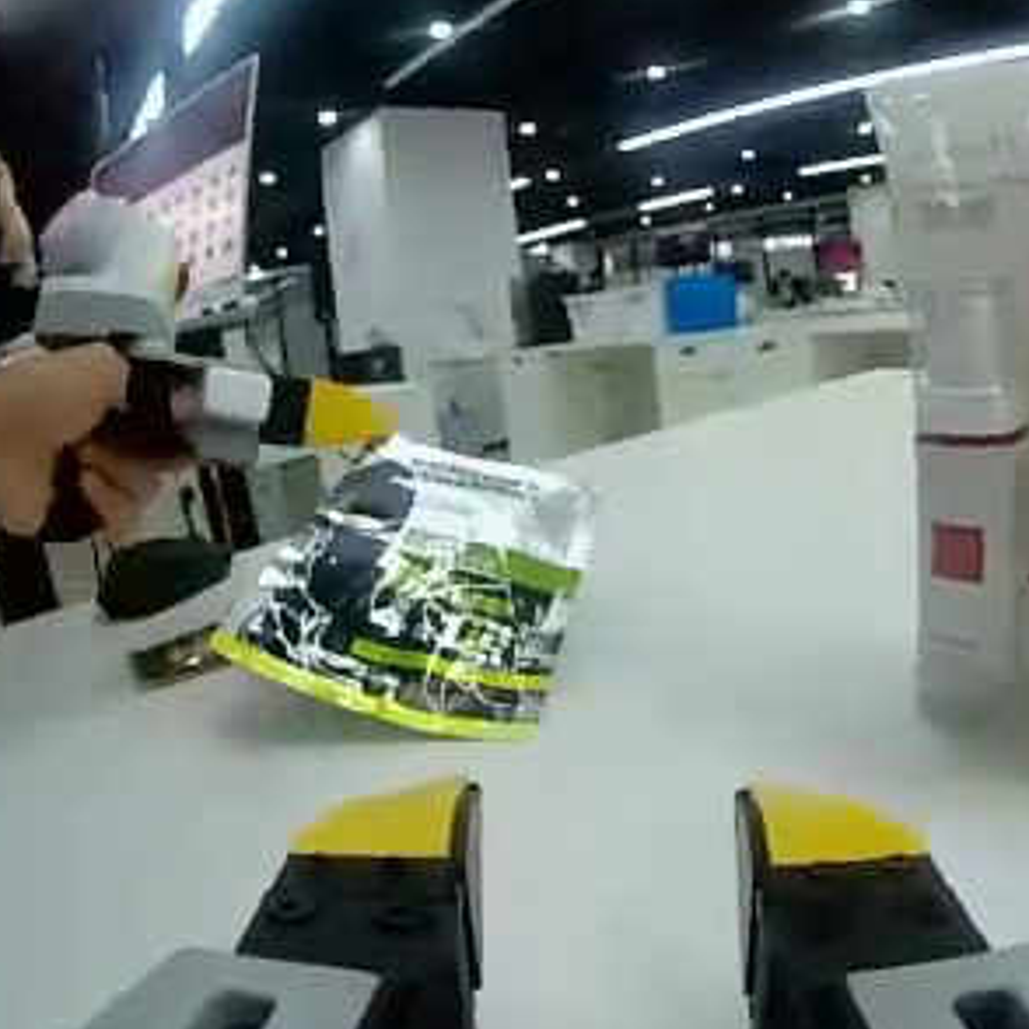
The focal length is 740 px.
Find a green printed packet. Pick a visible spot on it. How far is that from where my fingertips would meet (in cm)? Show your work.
Where the fingertips would meet: at (670, 773), depth: about 12.8 cm
Green printed packet: at (414, 586), depth: about 24.9 cm
Forward = object depth - fingertip depth = 24.9 - 12.8 = 12.1 cm
Right of the fingertips: about -7.8 cm
Down from the fingertips: about -1.6 cm
Distance = sqrt(forward^2 + right^2 + down^2) = sqrt(12.1^2 + (-7.8)^2 + (-1.6)^2) = 14.5 cm
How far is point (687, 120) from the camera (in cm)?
498.5
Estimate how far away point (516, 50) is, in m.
4.116
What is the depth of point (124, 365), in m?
0.259
